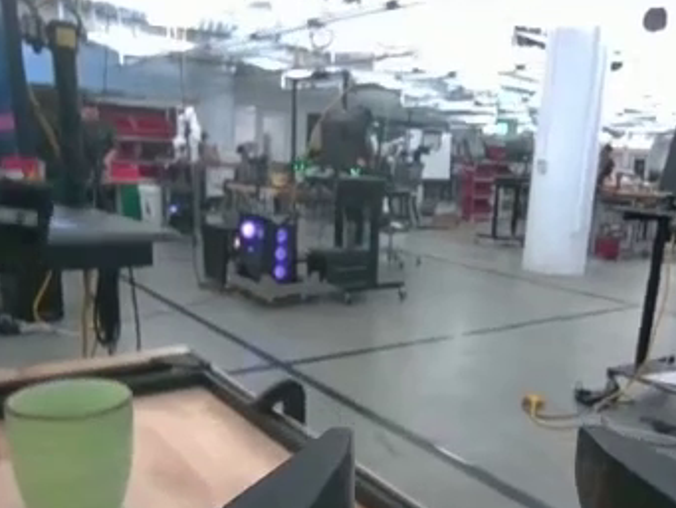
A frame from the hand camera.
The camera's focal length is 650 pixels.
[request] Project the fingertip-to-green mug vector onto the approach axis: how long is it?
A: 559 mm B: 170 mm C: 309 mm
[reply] C: 309 mm
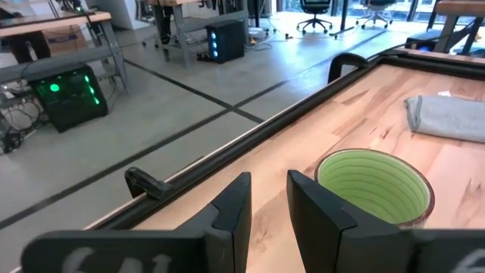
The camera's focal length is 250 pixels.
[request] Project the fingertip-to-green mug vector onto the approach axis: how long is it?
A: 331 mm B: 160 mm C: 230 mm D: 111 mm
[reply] D: 111 mm
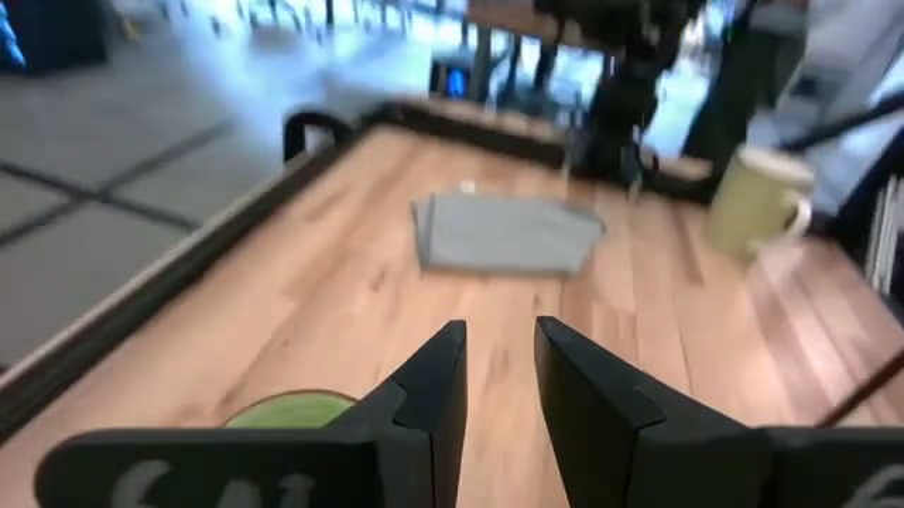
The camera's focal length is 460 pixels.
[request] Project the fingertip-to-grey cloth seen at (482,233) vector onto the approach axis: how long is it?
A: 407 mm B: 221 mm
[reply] A: 407 mm
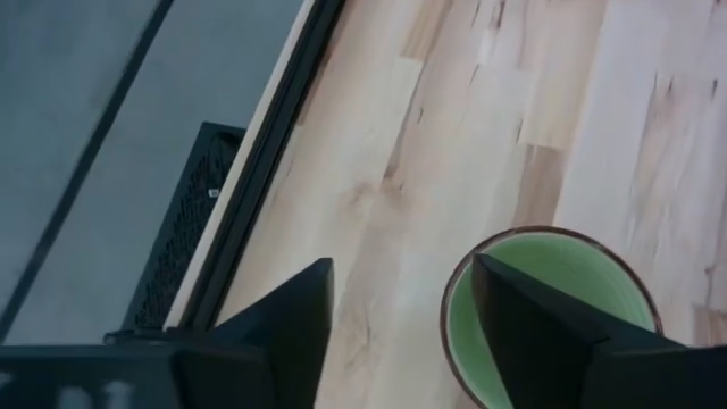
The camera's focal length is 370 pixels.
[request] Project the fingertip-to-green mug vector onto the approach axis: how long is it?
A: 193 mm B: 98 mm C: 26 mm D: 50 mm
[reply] D: 50 mm
